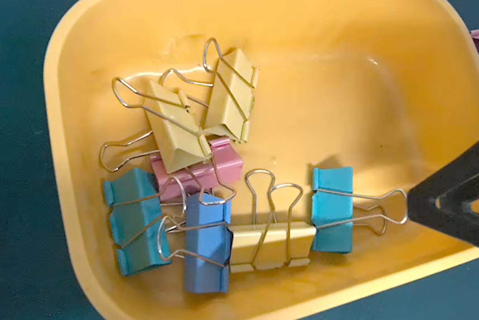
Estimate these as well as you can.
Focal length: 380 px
Operator: Could you tell me how far apart the blue clip at (133,200) and the pink binder clip at (207,174) really are?
A: 4.3 centimeters B: 2.8 centimeters C: 6.5 centimeters
Robot: A
Operator: What does the blue clip at (133,200) measure lengthwise?
A: 42.7 centimeters B: 21.0 centimeters C: 5.1 centimeters D: 10.3 centimeters
Robot: C
